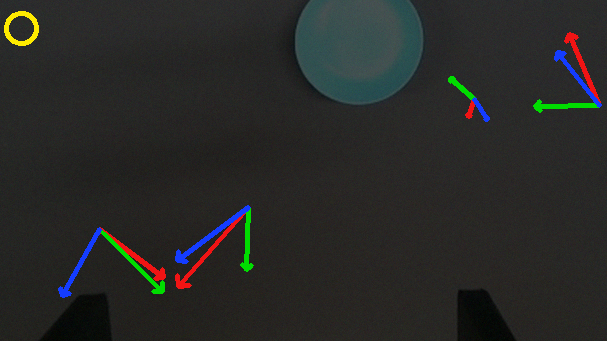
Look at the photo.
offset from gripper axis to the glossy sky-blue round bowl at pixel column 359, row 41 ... right by 5.1 cm, up by 5.4 cm
